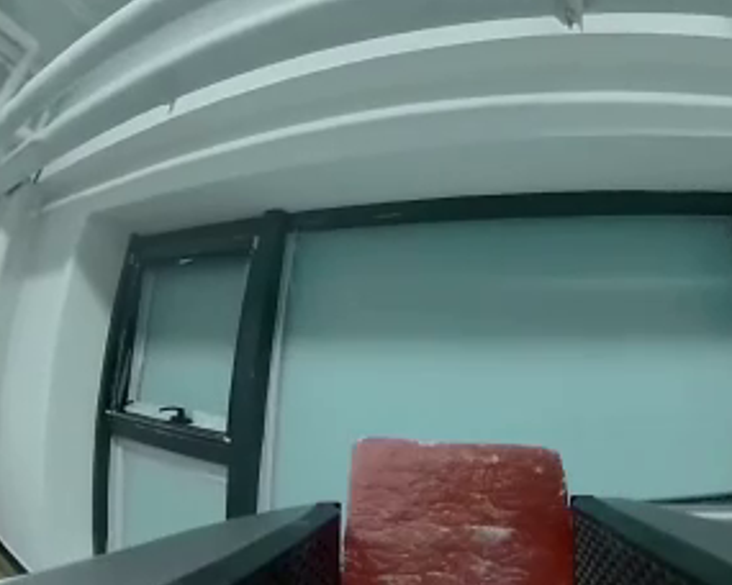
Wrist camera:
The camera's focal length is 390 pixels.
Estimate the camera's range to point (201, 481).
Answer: Point (201, 481) sits about 4.8 feet away.
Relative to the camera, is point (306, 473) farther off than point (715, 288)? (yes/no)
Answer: Yes
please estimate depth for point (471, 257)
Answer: 4.0 feet or so.
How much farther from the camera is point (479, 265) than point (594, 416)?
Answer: 0.9 feet more distance.
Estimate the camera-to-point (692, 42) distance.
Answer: The depth is 2.2 feet.
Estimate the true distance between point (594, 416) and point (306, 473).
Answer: 3.1 feet
